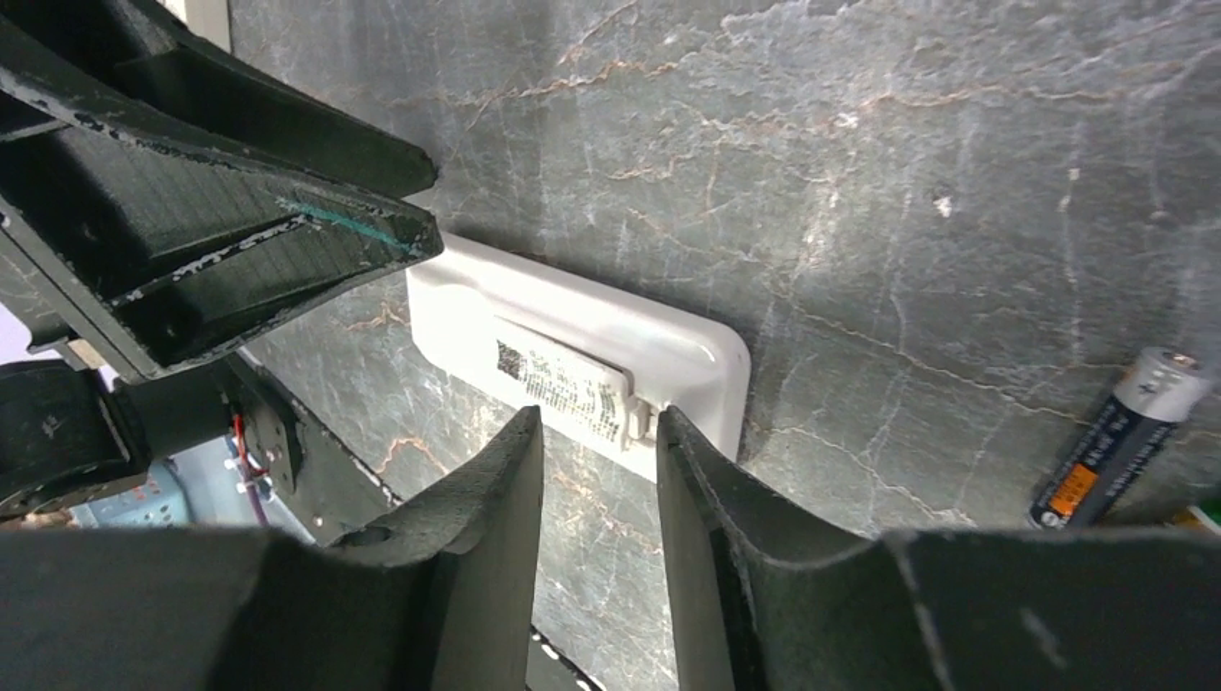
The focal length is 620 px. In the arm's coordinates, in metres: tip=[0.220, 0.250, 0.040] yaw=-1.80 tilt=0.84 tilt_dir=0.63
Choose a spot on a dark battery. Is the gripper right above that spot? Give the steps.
Dark battery: at (1164, 387)
Where the gripper would land: (630, 401)
Offset right in the picture: about 0.097 m
Offset up in the picture: about 0.028 m
Picture right, in the arm's axes = (cos(yaw), sin(yaw)) = (cos(-1.80), sin(-1.80)) = (-0.227, -0.974)
Picture up, in the arm's axes = (-sin(yaw), cos(yaw)) = (0.974, -0.227)
Move = offset right * picture right + offset up * picture up = 0.097 * (-0.227, -0.974) + 0.028 * (0.974, -0.227) = (0.005, -0.101) m
New position = tip + move = (0.220, 0.250) + (0.005, -0.101) = (0.225, 0.149) m
Length of the move = sqrt(0.005^2 + (-0.101)^2) = 0.101 m
Lined up (within 0.02 m)? 0.101 >= 0.02, so no
